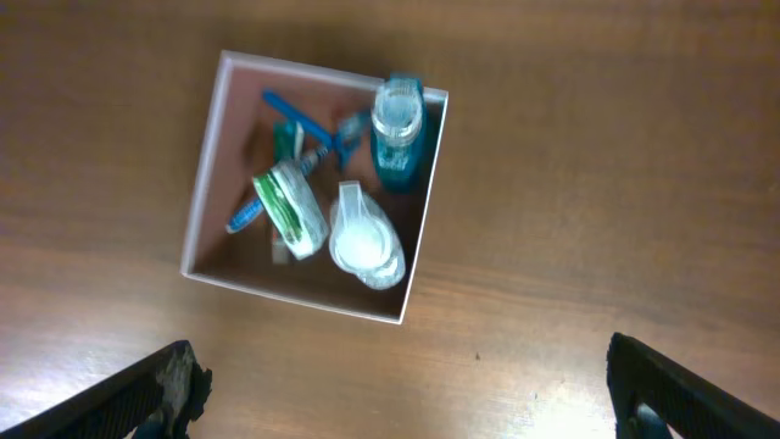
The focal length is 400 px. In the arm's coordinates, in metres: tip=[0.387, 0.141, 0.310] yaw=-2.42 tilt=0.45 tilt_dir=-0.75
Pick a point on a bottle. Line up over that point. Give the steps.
Bottle: pixel (367, 251)
Spot straight below the gripper: (400, 267)
Offset right in the picture ~ -0.021 m
Offset up in the picture ~ 0.016 m
Picture right, in the arm's axes = (cos(yaw), sin(yaw)) = (cos(-2.42), sin(-2.42)) = (-0.751, -0.661)
Picture up, in the arm's axes = (-sin(yaw), cos(yaw)) = (0.661, -0.751)
Move = offset right * picture right + offset up * picture up = -0.021 * (-0.751, -0.661) + 0.016 * (0.661, -0.751) = (0.026, 0.002) m
New position = tip + move = (0.387, 0.141) + (0.026, 0.002) = (0.413, 0.143) m
Length of the move = sqrt(0.026**2 + 0.002**2) = 0.026 m
Lined up before the move (within 0.02 m)? 0.026 >= 0.02, so no
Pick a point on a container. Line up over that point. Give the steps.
Container: pixel (226, 260)
Spot straight below the gripper: (400, 267)
Offset right in the picture ~ -0.182 m
Offset up in the picture ~ -0.004 m
Picture right, in the arm's axes = (cos(yaw), sin(yaw)) = (cos(-2.42), sin(-2.42)) = (-0.751, -0.661)
Picture up, in the arm's axes = (-sin(yaw), cos(yaw)) = (0.661, -0.751)
Move = offset right * picture right + offset up * picture up = -0.182 * (-0.751, -0.661) + (-0.004) * (0.661, -0.751) = (0.134, 0.123) m
New position = tip + move = (0.387, 0.141) + (0.134, 0.123) = (0.521, 0.264) m
Length of the move = sqrt(0.134**2 + 0.123**2) = 0.182 m
Lined up before the move (within 0.02 m)? 0.182 >= 0.02, so no
